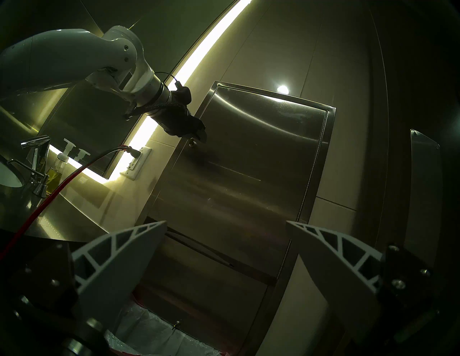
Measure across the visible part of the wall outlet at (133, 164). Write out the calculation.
Actual size: about 12.0 cm
Endpoints: (127, 177), (144, 146)
Apparent size = sqrt((144 - 127)^2 + (177 - 146)^2) = 35 px
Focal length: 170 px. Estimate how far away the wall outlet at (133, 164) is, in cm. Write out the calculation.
Depth = focal length * actual size / apparent size = 170 * 12.0 / 35 = 58.3 cm
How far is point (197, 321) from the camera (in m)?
0.42
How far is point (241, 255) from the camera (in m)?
0.43
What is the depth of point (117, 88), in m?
0.27
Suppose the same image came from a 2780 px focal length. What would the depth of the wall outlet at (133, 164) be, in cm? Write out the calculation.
Depth = focal length * actual size / apparent size = 2780 * 12.0 / 35 = 953.1 cm
